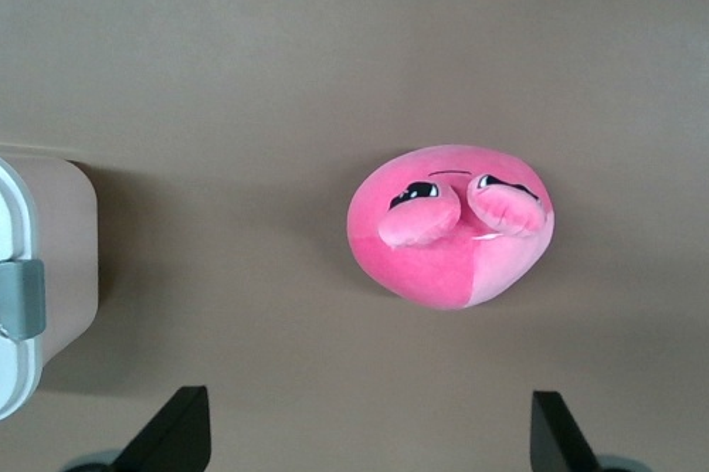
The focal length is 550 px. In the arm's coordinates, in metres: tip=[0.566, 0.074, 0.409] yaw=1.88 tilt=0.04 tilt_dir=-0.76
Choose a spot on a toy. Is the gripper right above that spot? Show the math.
Toy: pixel (451, 223)
Where the gripper would land: (403, 248)
Offset right in the image ≈ 0.034 m
Offset up in the image ≈ 0.017 m
Image right, in the arm's axes = (cos(yaw), sin(yaw)) = (cos(1.88), sin(1.88)) = (-0.304, 0.953)
Image up, in the arm's axes = (-sin(yaw), cos(yaw)) = (-0.953, -0.304)
Move = offset right · image right + offset up · image up = 0.034 · (-0.304, 0.953) + 0.017 · (-0.953, -0.304) = (-0.027, 0.027) m
New position = tip + move = (0.566, 0.074) + (-0.027, 0.027) = (0.539, 0.101) m
Distance to move = √((-0.027)² + 0.027²) = 0.038 m
Lined up (within 0.02 m)? 0.038 ≥ 0.02, so no
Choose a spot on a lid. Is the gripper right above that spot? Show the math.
Lid: pixel (0, 302)
Where the gripper would land: (403, 248)
Offset right in the image ≈ -0.308 m
Offset up in the image ≈ -0.044 m
Image right, in the arm's axes = (cos(yaw), sin(yaw)) = (cos(1.88), sin(1.88)) = (-0.304, 0.953)
Image up, in the arm's axes = (-sin(yaw), cos(yaw)) = (-0.953, -0.304)
Move = offset right · image right + offset up · image up = -0.308 · (-0.304, 0.953) + (-0.044) · (-0.953, -0.304) = (0.136, -0.280) m
New position = tip + move = (0.566, 0.074) + (0.136, -0.280) = (0.702, -0.206) m
Distance to move = √(0.136² + (-0.280)²) = 0.311 m
Lined up (within 0.02 m)? 0.311 ≥ 0.02, so no
